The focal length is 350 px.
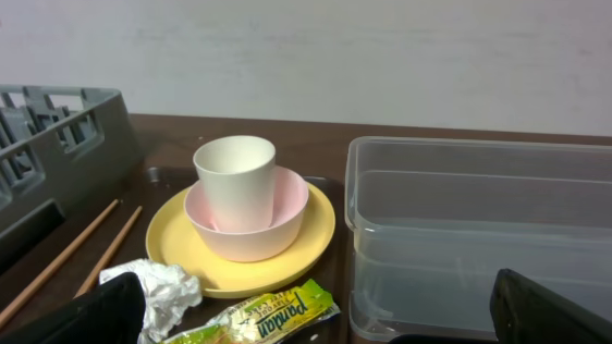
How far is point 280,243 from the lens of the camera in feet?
1.053

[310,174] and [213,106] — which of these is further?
[213,106]

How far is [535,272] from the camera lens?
0.218 metres

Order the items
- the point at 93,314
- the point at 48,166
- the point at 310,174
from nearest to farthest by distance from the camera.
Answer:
1. the point at 93,314
2. the point at 48,166
3. the point at 310,174

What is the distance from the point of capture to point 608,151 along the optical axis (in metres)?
0.298

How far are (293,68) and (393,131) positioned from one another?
7.74 inches

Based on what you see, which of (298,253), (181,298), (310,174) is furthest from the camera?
(310,174)

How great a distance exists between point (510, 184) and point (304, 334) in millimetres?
233

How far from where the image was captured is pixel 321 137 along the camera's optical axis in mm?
567

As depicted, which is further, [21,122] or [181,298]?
[21,122]

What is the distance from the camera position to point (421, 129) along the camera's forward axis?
595mm

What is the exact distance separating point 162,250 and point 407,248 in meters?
0.228

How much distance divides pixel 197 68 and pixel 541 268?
22.53 inches

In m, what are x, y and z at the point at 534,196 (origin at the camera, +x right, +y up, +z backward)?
(0.220, -0.024, -0.335)

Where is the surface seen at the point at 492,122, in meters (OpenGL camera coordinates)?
(0.310, 0.082, -0.579)

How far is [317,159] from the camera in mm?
505

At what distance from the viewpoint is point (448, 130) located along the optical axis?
23.19 inches

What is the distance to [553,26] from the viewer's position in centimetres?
50.0

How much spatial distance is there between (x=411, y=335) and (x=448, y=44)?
17.54 inches

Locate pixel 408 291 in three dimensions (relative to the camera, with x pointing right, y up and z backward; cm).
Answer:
(7.1, -8.2, -24.2)

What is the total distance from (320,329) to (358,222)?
0.325 feet

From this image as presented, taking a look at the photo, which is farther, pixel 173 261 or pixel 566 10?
pixel 566 10

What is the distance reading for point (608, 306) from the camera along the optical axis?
226 millimetres
